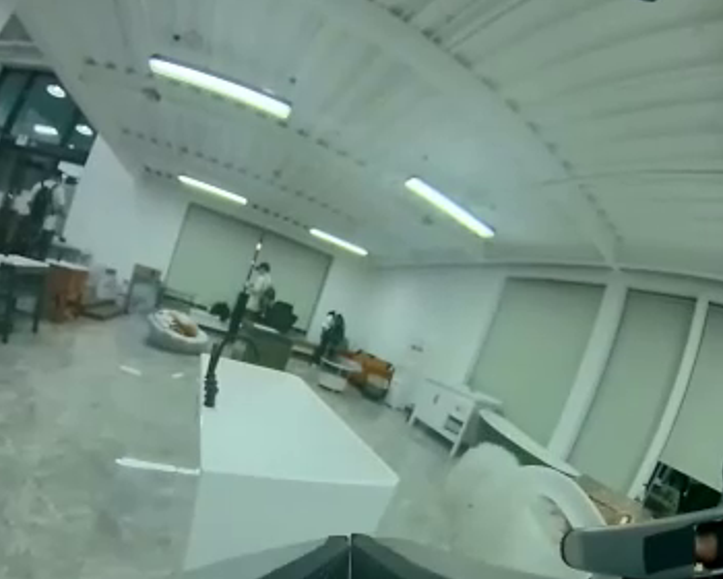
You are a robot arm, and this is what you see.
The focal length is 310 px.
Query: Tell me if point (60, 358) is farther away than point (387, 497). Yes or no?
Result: yes
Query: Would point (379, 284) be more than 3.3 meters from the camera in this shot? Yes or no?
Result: yes
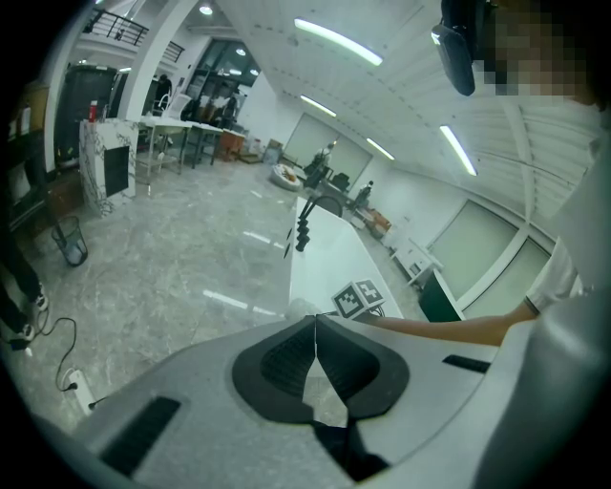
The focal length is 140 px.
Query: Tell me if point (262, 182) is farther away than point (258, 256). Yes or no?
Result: yes
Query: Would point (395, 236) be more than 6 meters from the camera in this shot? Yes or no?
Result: no
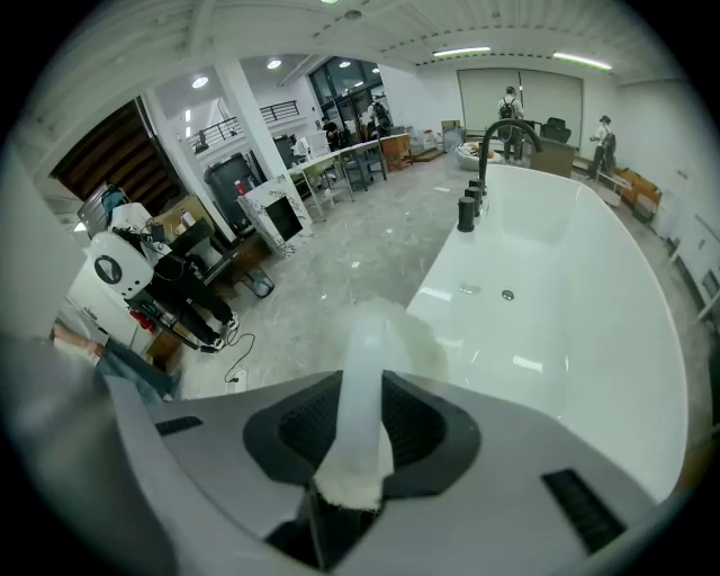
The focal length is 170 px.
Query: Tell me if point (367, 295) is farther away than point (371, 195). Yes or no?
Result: no
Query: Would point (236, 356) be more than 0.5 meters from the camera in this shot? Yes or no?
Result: yes
